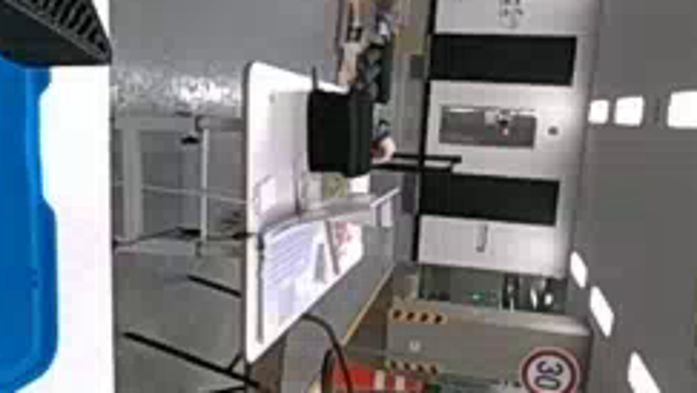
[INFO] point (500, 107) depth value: 31 ft.
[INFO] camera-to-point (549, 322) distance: 27 ft.
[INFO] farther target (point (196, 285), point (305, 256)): Point (196, 285).
